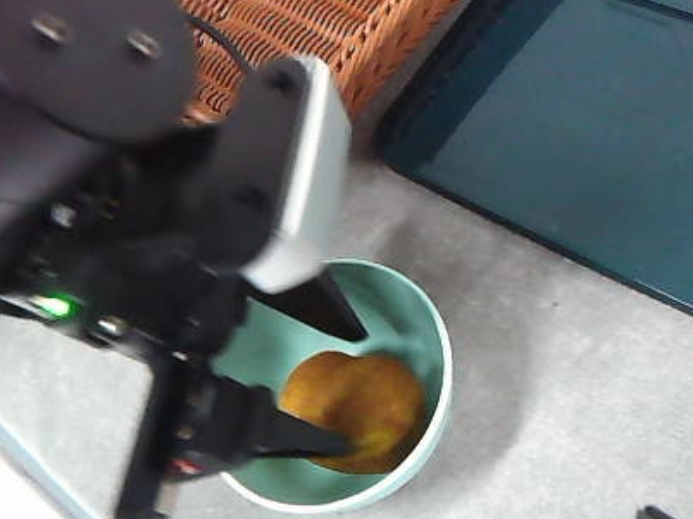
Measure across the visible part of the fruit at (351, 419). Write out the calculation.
Real size: about 5.3 cm
Edge pixels: (351, 356), (351, 473)
Size in the image = 473 - 356 = 117 px
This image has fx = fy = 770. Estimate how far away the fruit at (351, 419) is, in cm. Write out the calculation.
Depth = focal length * real size / size in the image = 770 * 5.3 / 117 = 34.9 cm
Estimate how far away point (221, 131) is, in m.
0.210
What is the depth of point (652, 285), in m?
0.370
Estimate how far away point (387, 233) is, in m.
0.431
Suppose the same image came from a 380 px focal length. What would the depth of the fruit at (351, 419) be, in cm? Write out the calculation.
Depth = focal length * real size / size in the image = 380 * 5.3 / 117 = 17.2 cm
